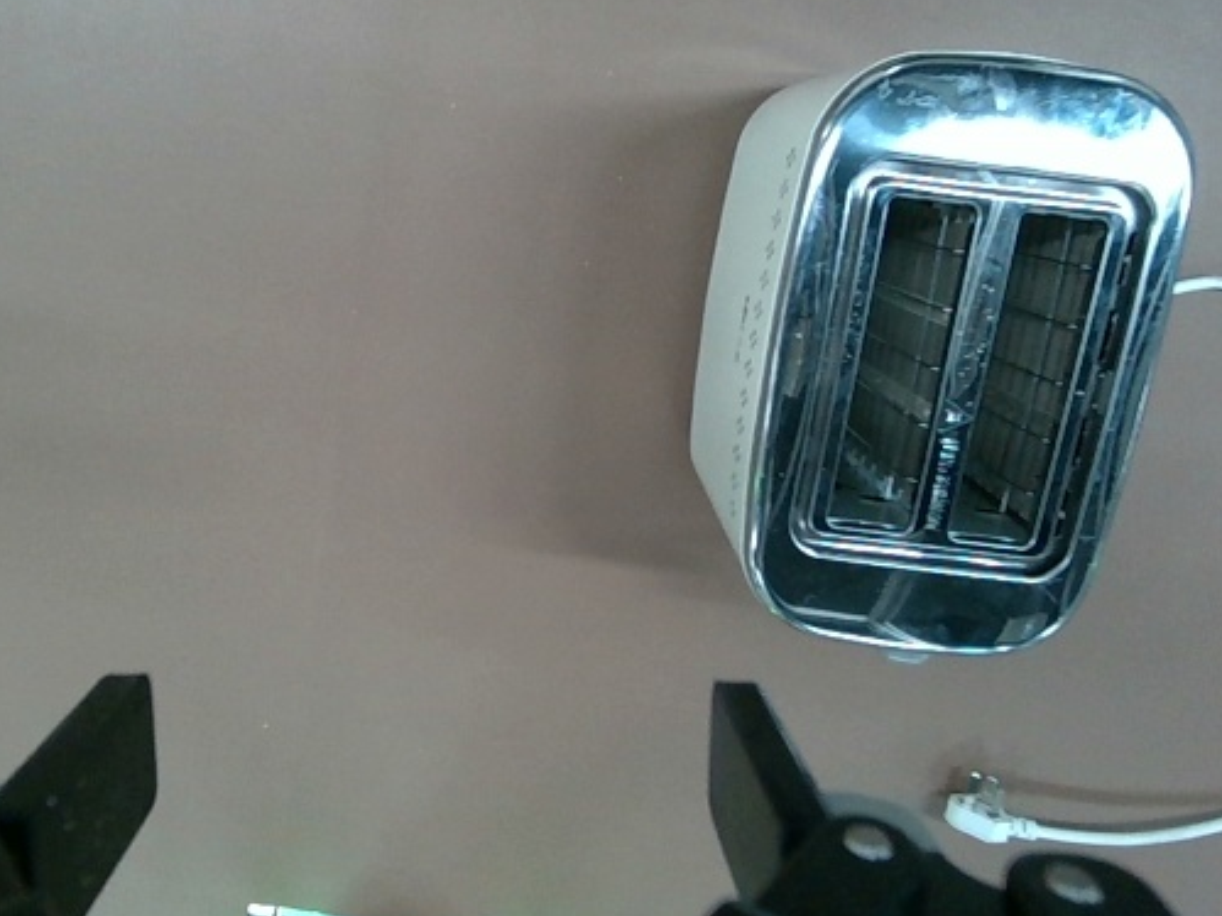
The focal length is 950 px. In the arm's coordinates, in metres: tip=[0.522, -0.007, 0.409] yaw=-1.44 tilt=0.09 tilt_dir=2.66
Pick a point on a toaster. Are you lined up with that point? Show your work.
Toaster: at (951, 241)
Spot straight below the gripper: (512, 328)
Gap right in the picture ≈ 0.183 m
Gap up in the picture ≈ 0.063 m
Picture right, in the arm's axes = (cos(yaw), sin(yaw)) = (cos(-1.44), sin(-1.44)) = (0.130, -0.991)
Picture up, in the arm's axes = (-sin(yaw), cos(yaw)) = (0.991, 0.130)
Move = gap right * picture right + gap up * picture up = 0.183 * (0.130, -0.991) + 0.063 * (0.991, 0.130) = (0.086, -0.173) m
Goal = tip + move = (0.522, -0.007) + (0.086, -0.173) = (0.608, -0.180) m
Length of the move = sqrt(0.086^2 + (-0.173)^2) = 0.193 m
Lined up (within 0.02 m)? 0.193 >= 0.02, so no
